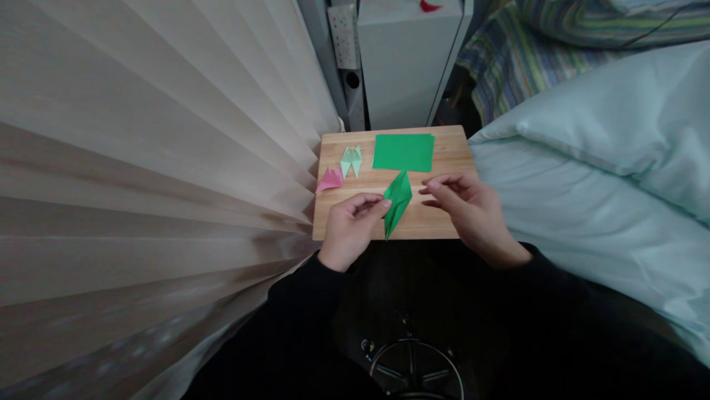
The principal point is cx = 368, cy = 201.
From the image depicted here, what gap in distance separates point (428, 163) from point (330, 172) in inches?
9.81

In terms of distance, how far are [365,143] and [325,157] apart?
0.13m

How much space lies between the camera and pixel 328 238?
0.669ft

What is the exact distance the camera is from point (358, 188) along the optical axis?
0.44m

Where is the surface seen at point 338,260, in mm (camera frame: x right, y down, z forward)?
(-33, 85, 192)

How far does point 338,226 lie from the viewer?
8.03 inches

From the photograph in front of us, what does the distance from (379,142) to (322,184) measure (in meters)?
0.23

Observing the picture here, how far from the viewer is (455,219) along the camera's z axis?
0.652ft

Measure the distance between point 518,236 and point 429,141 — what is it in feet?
1.16

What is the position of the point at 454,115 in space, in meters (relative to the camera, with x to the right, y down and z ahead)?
(0.536, -0.717, 1.099)

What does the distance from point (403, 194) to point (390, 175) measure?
0.758ft

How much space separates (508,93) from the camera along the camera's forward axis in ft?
1.71

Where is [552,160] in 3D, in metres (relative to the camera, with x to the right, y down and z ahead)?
(0.357, -0.108, 0.341)

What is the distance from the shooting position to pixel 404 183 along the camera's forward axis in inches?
8.85

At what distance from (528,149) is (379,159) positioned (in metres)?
0.33

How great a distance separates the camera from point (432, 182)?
0.21 m

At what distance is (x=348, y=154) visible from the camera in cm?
47.0

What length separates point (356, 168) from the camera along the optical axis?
0.46 metres
